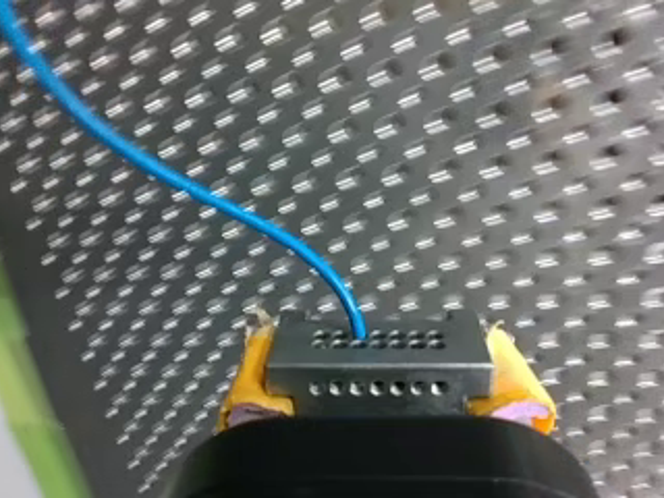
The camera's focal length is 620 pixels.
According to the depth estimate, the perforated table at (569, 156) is 0.232 m from the camera.
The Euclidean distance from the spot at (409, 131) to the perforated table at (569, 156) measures 0.061 m.
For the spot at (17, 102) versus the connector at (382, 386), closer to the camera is the connector at (382, 386).
